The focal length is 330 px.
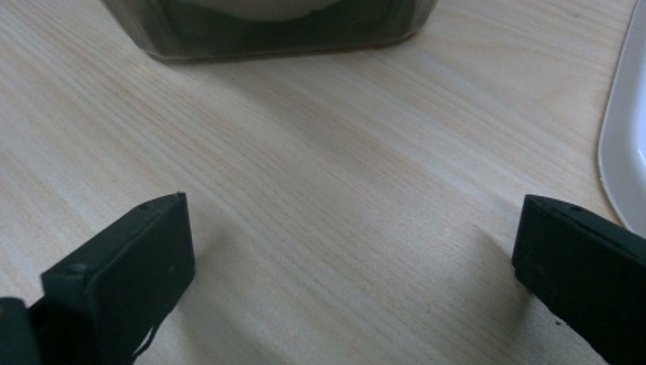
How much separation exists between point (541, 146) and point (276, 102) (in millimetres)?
97

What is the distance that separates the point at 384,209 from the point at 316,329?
0.04m

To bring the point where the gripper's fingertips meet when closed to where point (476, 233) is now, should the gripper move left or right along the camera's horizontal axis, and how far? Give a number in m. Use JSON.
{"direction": "right", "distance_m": 0.039}

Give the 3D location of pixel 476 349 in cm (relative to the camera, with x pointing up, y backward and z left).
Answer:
(-4.4, -8.8, -4.1)

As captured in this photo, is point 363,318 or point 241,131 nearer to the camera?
point 363,318

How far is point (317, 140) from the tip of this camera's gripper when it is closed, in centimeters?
2.6

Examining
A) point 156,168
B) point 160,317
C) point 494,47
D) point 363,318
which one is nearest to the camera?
point 160,317

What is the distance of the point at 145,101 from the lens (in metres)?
0.12

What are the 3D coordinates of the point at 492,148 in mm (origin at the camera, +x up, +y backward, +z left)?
(12, -116, -60)

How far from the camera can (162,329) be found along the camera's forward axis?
8.9cm

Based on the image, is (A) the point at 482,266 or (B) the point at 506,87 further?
(B) the point at 506,87

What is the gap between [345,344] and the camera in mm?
88

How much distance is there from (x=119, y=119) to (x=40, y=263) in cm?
5.4

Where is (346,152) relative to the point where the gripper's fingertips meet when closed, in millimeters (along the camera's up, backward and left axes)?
(19, -3, 0)

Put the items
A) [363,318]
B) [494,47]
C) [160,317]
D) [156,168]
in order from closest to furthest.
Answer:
[160,317]
[363,318]
[156,168]
[494,47]

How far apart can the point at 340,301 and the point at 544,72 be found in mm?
122

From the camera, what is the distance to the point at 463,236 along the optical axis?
102 mm

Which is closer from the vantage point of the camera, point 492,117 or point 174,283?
point 174,283

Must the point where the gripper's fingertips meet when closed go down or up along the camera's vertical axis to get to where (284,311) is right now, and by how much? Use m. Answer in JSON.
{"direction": "down", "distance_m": 0.027}

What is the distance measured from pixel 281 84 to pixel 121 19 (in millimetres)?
58

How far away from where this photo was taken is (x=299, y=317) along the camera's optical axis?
0.09 meters

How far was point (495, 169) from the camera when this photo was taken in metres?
0.11

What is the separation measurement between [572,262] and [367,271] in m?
0.05

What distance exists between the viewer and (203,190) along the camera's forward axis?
108mm

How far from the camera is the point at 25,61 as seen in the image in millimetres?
133

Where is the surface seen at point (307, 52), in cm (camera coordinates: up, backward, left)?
(5.4, -13.7, 0.6)

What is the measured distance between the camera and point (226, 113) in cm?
12.2
